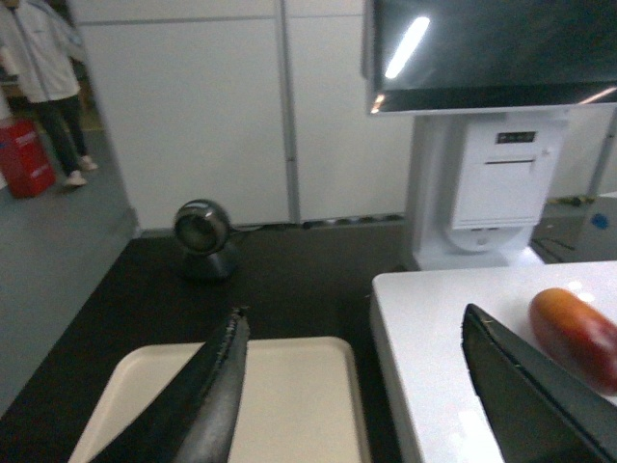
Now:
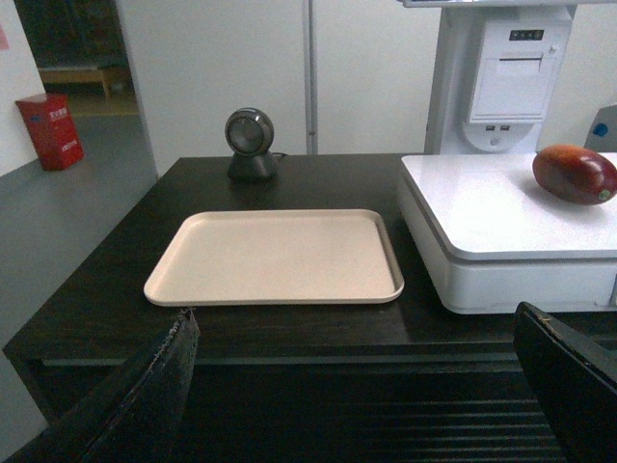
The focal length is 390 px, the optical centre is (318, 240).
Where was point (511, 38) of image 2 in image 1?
[498, 141]
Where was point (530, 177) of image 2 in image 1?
[523, 318]
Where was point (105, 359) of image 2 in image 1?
out of view
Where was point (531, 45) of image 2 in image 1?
[522, 148]
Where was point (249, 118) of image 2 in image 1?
[198, 216]
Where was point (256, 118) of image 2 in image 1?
[208, 214]
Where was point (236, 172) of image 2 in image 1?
[190, 271]
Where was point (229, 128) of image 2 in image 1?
[179, 226]
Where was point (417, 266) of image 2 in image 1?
[394, 440]
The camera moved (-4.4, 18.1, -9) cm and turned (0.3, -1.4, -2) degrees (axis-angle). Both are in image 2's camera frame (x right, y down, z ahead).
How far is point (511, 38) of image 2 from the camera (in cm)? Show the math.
Match in image 1: (498, 141)
Lens distortion: small
With the camera's turn undone = (498, 141) rotated by (-0.3, 1.4, 2) degrees = (513, 149)
Disparity in y = 149 - 38 = 111 px
Pixels from centre = 149 - 240 = -91 px
Depth = (focal length * move down - pixels from centre * move ahead) / disparity = (390 * 18.1 - (-91) * (-9)) / 111 = (7059 - 819) / 111 = 6240 / 111 = 56.2 cm
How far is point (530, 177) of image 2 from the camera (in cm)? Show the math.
Match in image 1: (523, 318)
Lens distortion: small
With the camera's turn undone = (523, 318) rotated by (-0.3, 1.4, 2) degrees = (533, 329)
Disparity in y = 329 - 177 = 152 px
Pixels from centre = 329 - 240 = 89 px
Depth = (focal length * move down - pixels from centre * move ahead) / disparity = (390 * 18.1 - 89 * (-9)) / 152 = (7059 - (-801)) / 152 = 7860 / 152 = 51.7 cm
